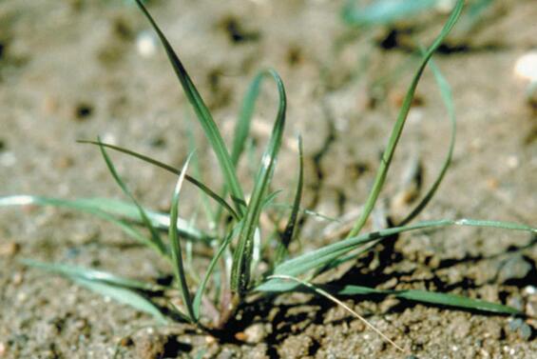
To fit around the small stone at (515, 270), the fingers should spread 9mm.
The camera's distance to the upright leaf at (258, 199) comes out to 258mm.
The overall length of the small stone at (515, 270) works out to 13mm.
